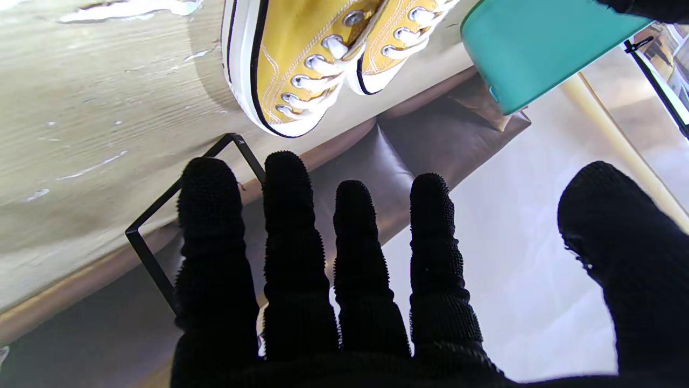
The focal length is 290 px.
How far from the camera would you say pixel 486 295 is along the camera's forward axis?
54.8 cm

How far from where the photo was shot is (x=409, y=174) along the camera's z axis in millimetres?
588

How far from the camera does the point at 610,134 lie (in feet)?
2.473

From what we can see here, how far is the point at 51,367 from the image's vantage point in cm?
34.7

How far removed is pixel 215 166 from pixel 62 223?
26.4cm

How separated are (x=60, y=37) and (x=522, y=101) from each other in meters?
0.448

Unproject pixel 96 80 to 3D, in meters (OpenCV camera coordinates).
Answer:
(-0.135, -0.059, 0.154)

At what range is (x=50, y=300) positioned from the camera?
0.365 metres

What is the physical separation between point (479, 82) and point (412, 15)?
582 mm

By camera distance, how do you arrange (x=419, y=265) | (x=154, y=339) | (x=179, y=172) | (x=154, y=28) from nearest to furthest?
(x=419, y=265) → (x=154, y=28) → (x=179, y=172) → (x=154, y=339)

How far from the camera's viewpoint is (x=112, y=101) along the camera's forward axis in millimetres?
173

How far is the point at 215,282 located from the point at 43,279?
402 mm

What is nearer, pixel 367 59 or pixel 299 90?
pixel 299 90

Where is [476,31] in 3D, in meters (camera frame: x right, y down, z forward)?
(0.169, -0.217, 0.397)

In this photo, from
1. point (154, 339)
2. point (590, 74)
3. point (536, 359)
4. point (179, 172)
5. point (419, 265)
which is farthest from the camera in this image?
point (590, 74)

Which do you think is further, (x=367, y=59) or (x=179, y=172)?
(x=179, y=172)

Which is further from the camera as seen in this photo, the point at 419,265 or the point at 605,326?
the point at 605,326

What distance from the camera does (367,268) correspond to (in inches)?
4.73

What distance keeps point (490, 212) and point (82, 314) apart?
683mm

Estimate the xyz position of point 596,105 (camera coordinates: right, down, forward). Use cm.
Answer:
(64.9, -22.7, 77.3)

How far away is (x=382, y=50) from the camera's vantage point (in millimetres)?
220

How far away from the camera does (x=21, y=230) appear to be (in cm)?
22.7

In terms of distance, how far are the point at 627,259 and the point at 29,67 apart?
0.227 m
